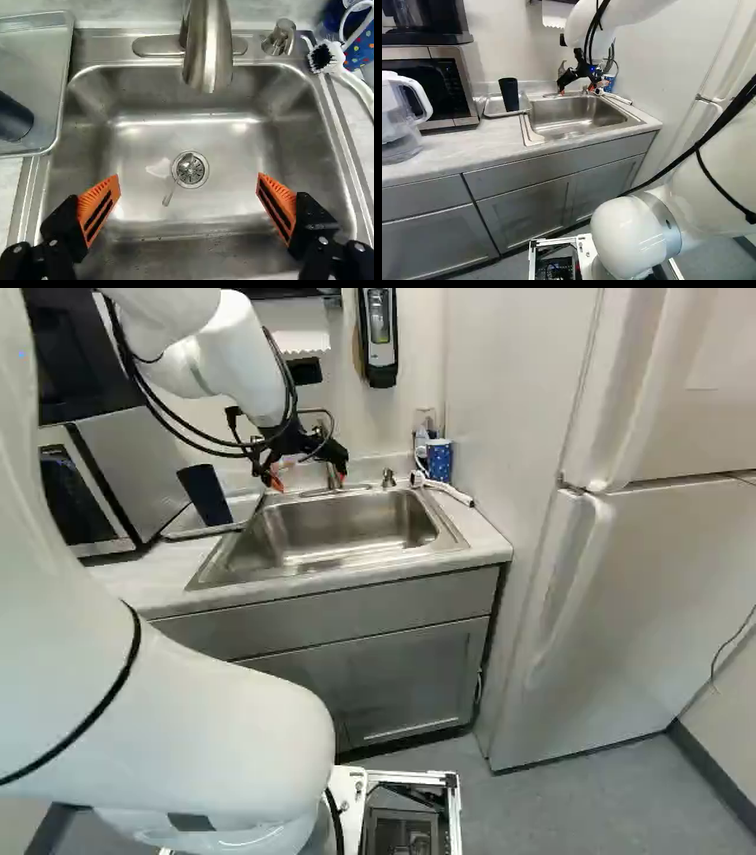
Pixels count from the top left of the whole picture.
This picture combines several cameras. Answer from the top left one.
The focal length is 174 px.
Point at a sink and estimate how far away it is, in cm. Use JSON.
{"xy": [273, 126], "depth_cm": 52.5}
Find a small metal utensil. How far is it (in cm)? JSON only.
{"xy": [178, 179], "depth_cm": 51.3}
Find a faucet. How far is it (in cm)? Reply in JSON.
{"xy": [209, 36], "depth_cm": 15.7}
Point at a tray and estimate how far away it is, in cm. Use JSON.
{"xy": [23, 66], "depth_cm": 36.0}
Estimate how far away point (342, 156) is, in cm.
33.7
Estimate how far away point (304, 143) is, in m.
0.414
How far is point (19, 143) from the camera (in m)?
0.307
